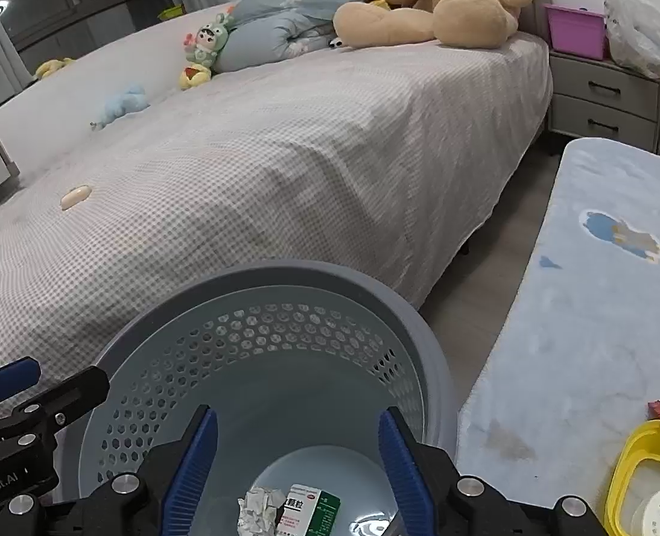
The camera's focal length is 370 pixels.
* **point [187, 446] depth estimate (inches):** 3.4
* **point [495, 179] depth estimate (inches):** 32.2
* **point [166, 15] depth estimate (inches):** 72.8
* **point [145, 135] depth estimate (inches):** 26.5
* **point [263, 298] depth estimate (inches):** 11.7
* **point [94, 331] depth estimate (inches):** 10.8
